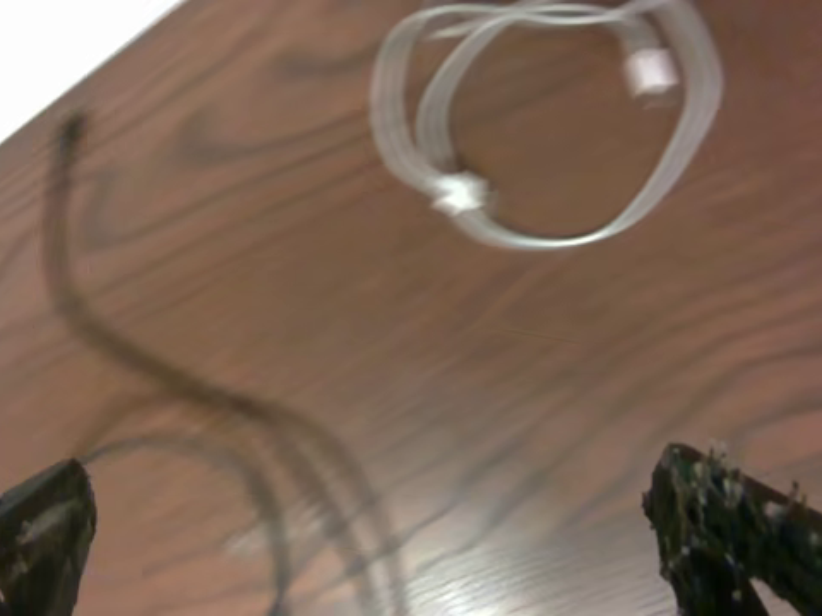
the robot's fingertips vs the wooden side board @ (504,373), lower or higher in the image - Lower
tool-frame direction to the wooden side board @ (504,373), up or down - Down
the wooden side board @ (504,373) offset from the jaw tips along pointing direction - 16.4 centimeters
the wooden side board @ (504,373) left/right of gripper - Right
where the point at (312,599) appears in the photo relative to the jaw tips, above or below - Below
